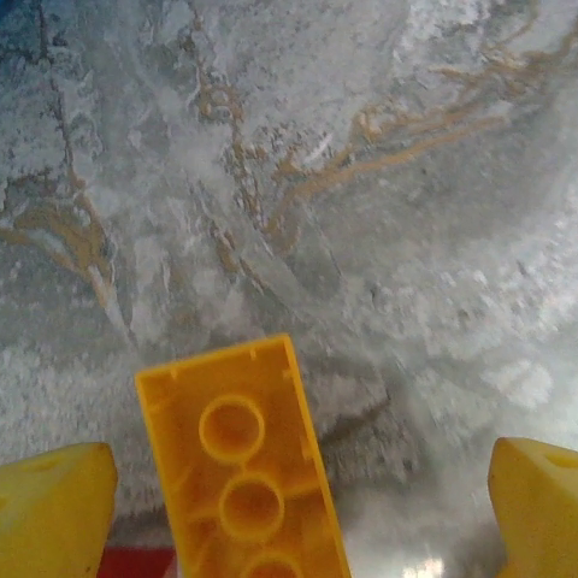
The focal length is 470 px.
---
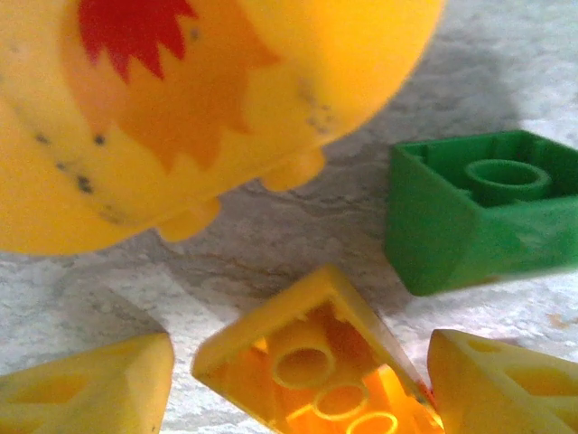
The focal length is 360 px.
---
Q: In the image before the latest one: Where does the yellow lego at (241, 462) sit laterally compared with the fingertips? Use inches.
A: Left by 0.5 inches.
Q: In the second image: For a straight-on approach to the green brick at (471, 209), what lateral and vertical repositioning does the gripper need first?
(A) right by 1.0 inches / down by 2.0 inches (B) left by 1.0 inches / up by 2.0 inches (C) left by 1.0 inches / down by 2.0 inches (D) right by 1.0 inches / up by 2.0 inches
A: D
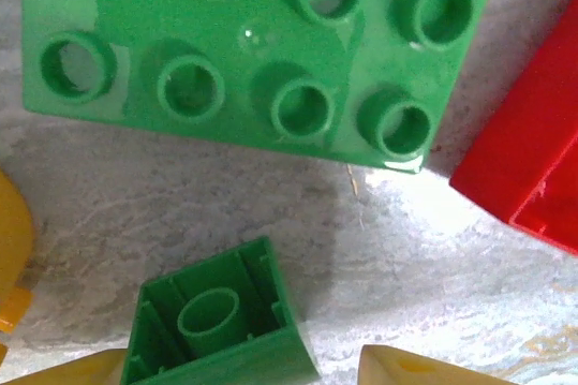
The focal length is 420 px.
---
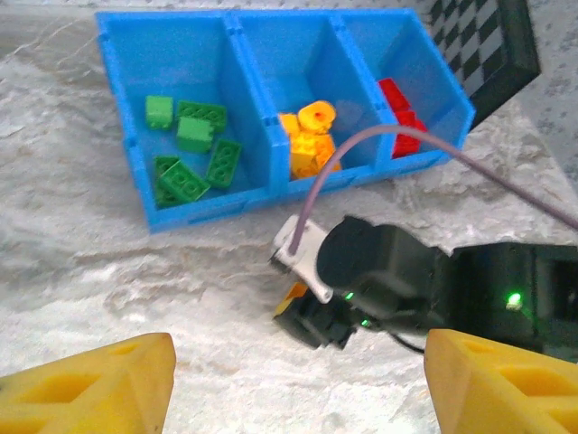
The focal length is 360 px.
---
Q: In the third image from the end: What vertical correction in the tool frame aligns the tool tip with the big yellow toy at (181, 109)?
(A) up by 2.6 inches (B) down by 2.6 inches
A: A
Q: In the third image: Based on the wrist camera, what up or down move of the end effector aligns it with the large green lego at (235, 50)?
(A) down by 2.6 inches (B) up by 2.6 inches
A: B
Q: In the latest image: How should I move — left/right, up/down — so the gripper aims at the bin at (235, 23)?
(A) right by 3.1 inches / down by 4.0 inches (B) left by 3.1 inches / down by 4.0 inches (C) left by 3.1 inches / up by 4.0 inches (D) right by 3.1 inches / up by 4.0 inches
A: C
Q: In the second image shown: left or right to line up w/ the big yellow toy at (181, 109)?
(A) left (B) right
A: A
